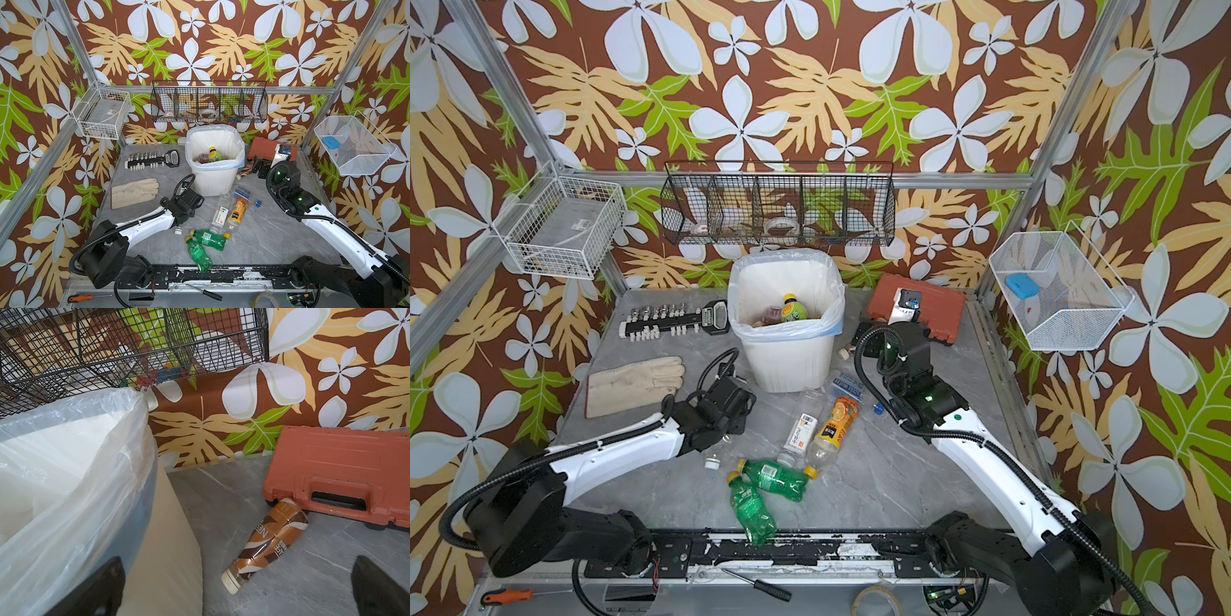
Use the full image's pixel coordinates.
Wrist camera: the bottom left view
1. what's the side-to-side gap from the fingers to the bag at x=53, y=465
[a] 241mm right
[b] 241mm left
b
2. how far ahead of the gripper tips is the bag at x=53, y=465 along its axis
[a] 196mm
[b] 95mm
a
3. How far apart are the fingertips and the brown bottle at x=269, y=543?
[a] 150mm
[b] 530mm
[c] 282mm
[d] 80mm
c
